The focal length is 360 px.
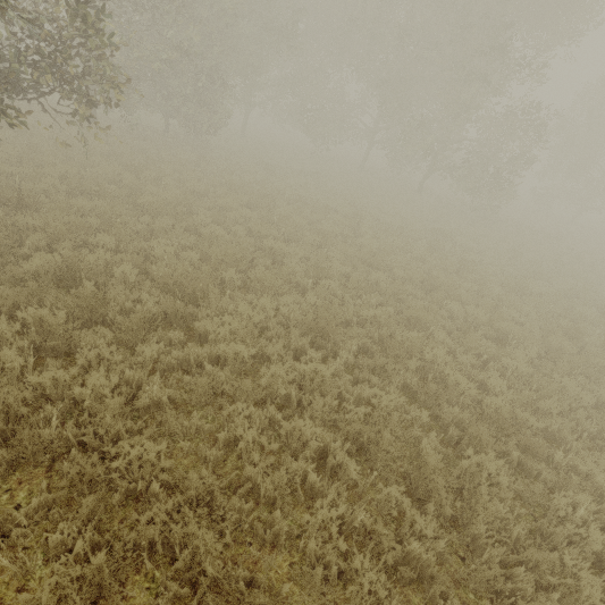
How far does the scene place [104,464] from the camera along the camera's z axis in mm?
3742

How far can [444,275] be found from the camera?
1150cm

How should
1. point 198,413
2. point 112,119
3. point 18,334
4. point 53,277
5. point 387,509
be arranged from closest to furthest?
1. point 387,509
2. point 198,413
3. point 18,334
4. point 53,277
5. point 112,119

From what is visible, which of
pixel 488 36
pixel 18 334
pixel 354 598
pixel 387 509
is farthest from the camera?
pixel 488 36

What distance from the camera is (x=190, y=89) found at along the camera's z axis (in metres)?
18.8

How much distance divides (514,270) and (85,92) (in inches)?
619

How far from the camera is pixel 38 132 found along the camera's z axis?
14.7 m

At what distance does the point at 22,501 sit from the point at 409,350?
243 inches

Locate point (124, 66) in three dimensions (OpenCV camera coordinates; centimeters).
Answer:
(-804, -1058, 1672)

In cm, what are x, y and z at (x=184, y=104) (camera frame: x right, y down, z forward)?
(-614, -1018, 1922)

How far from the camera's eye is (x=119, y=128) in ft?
60.9

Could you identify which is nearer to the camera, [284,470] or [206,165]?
[284,470]

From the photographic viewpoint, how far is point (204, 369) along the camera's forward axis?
5.64 m

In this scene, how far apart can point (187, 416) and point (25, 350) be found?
2.18m

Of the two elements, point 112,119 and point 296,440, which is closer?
point 296,440

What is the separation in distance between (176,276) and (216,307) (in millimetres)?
1060

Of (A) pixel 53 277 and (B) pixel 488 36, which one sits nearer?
(A) pixel 53 277

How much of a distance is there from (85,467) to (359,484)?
309 cm

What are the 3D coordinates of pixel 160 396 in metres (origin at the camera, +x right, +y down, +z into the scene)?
(-1.90, 1.27, 4.75)

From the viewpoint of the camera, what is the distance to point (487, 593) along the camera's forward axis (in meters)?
3.57

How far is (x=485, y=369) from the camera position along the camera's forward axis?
24.8 ft

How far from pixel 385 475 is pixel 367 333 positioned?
3338mm
